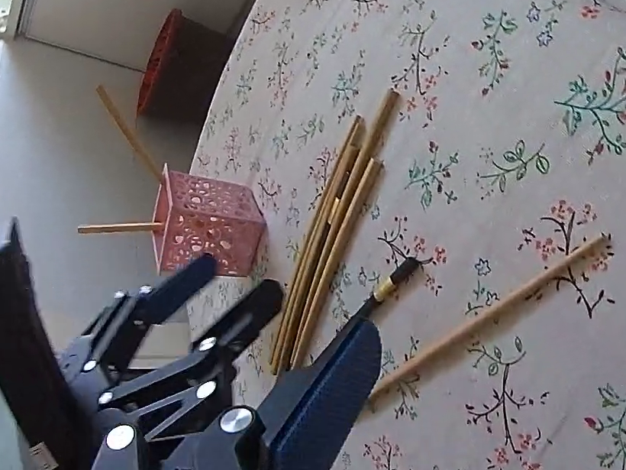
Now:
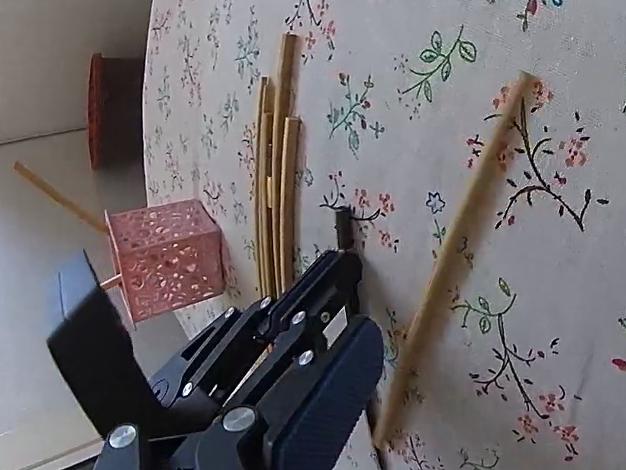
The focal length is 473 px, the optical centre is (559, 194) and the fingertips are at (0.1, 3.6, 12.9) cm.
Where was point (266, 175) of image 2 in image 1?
[335, 196]
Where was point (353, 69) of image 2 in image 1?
[443, 142]
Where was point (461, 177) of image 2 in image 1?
[510, 255]
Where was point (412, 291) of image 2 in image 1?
[439, 328]
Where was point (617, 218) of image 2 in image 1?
[617, 315]
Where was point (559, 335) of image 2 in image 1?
[550, 390]
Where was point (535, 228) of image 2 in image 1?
[555, 307]
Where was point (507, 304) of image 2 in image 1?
[516, 357]
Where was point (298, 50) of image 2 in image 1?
[398, 108]
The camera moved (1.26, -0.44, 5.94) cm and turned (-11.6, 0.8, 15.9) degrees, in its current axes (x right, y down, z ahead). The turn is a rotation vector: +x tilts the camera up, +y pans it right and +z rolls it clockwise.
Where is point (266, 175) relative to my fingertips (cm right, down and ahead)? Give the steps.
Match in image 1: (335, 196)
Lens distortion: too large to triangulate
Estimated depth ≈ 25.3 cm
Right of the camera ≈ -18.2 cm
Down from the camera ≈ -1.2 cm
From the fingertips = (right, down, depth) − fingertips = (-18.2, -1.2, 25.3) − (0.1, 3.6, 12.9) = (-18.3, -4.8, 12.4) cm
Would closing now pinch that exact spot? no
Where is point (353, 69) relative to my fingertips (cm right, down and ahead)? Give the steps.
Match in image 1: (443, 142)
Lens distortion: too large to triangulate
Estimated depth ≈ 20.4 cm
Right of the camera ≈ -9.8 cm
Down from the camera ≈ -6.0 cm
From the fingertips = (right, down, depth) − fingertips = (-9.8, -6.0, 20.4) − (0.1, 3.6, 12.9) = (-9.9, -9.6, 7.5) cm
Would closing now pinch that exact spot? no
